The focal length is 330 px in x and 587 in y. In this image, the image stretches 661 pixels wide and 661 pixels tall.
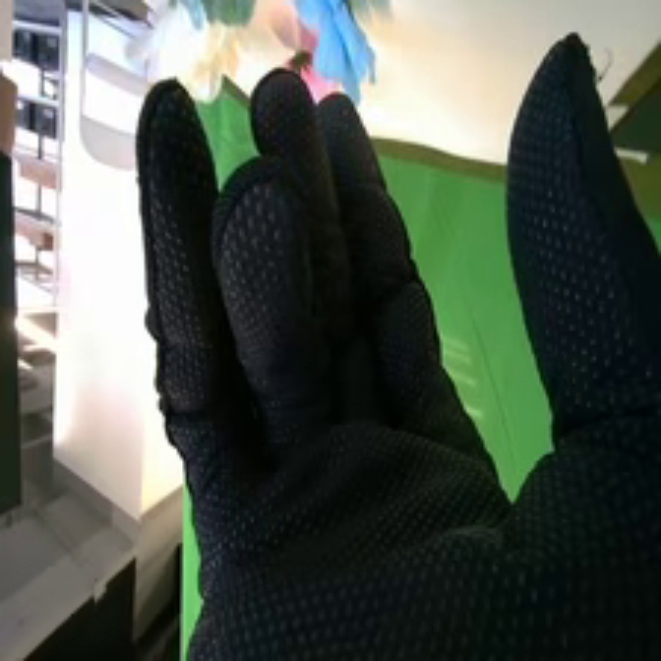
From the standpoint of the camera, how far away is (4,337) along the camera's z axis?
0.553 meters

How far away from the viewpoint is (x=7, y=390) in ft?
1.866

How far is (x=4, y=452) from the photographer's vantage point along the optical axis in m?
0.577

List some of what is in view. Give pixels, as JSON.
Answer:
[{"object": "pale yellow flower", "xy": [196, 57]}, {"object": "blue flower", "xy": [334, 48]}]

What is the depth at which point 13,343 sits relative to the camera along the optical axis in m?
0.571
